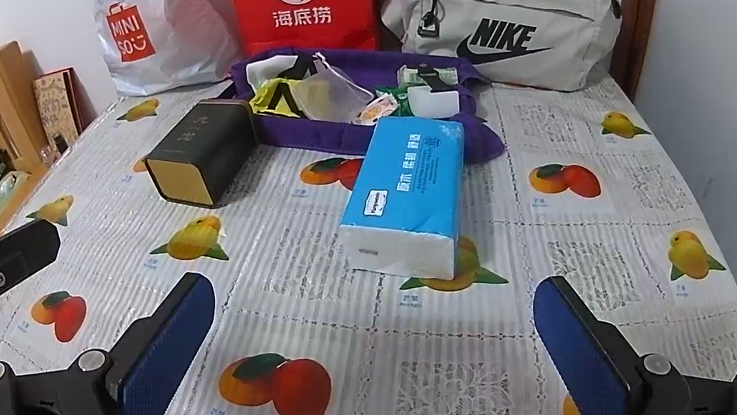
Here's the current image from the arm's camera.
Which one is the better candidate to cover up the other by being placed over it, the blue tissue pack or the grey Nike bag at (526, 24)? The grey Nike bag
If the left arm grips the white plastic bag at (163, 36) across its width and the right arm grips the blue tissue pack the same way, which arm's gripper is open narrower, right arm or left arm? Right arm
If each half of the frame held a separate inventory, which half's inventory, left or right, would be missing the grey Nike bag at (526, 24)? Left
